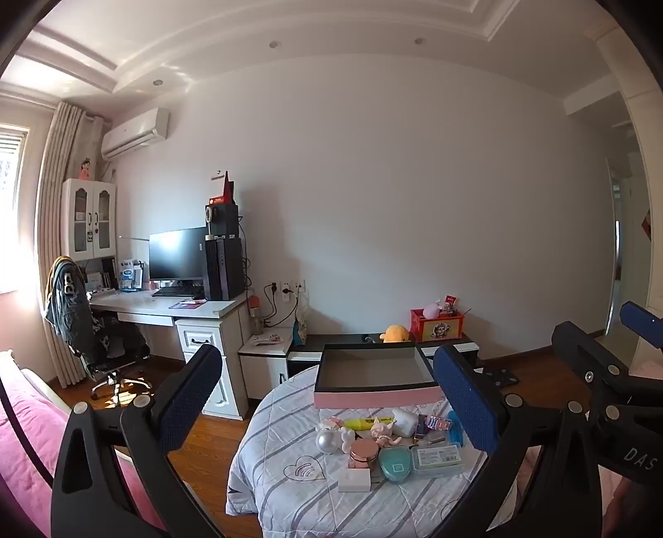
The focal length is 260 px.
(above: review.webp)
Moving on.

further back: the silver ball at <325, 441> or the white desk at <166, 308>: the white desk
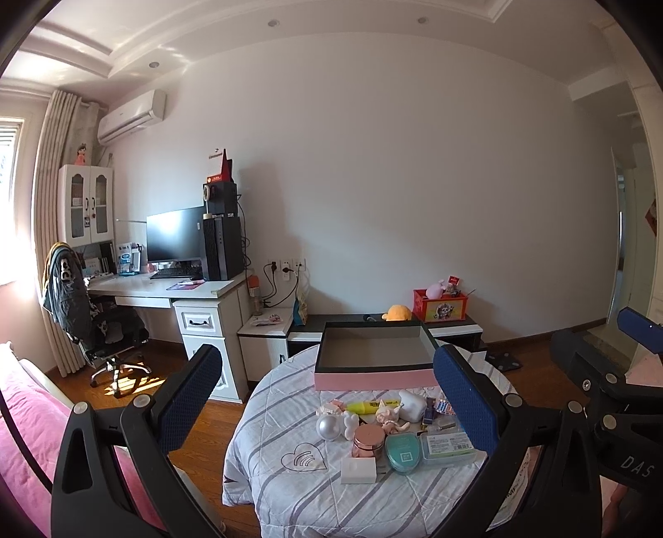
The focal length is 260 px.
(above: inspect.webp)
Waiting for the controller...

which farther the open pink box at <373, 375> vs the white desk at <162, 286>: the white desk
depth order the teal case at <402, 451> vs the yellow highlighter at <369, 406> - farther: the yellow highlighter
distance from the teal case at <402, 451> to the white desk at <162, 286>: 1.555 meters
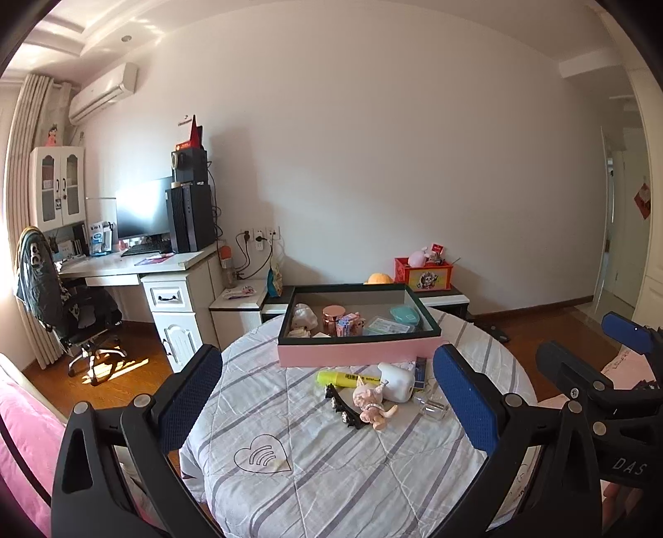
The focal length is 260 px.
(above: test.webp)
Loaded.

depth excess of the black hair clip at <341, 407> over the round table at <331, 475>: 0.101 meters
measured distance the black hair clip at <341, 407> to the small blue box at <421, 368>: 0.149 meters
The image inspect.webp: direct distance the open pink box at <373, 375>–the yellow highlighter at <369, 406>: 0.073 meters
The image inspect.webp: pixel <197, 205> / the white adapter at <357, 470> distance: 1.891 meters
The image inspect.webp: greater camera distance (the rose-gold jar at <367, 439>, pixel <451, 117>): pixel <451, 117>
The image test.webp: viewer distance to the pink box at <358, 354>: 0.412 meters
